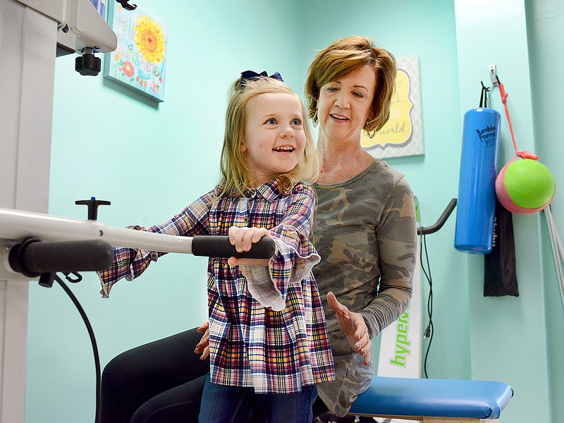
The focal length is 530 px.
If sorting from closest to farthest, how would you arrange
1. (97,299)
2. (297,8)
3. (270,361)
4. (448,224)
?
(270,361) < (97,299) < (448,224) < (297,8)

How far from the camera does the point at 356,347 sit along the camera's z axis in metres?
1.09

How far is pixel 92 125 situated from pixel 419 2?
2.11m

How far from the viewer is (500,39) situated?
2.56m

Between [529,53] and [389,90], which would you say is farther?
[529,53]

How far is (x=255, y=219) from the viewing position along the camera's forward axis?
44.5 inches

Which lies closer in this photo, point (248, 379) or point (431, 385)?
point (248, 379)

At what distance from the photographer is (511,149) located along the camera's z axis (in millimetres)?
2467

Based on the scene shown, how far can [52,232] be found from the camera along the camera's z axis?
0.60 m

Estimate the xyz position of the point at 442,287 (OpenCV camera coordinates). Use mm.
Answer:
(856, 408, 2832)

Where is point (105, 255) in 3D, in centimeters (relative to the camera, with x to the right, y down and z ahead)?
(-18, 4, 53)

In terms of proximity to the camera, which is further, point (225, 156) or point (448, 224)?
point (448, 224)

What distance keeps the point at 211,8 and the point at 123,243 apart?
216 cm

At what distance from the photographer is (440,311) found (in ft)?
9.28

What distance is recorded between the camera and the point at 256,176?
1228mm

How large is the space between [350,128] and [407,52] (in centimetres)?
182

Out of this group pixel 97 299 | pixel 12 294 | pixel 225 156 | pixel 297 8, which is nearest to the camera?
pixel 12 294

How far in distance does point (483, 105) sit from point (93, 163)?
1.78m

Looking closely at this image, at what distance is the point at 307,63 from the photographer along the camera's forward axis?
3.41 m

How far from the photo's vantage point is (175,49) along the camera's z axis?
2.29 meters

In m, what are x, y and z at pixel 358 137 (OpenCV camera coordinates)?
(0.22, -0.22, 1.54)

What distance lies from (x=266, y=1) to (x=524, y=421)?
2542 millimetres

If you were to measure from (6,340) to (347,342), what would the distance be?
30.8 inches
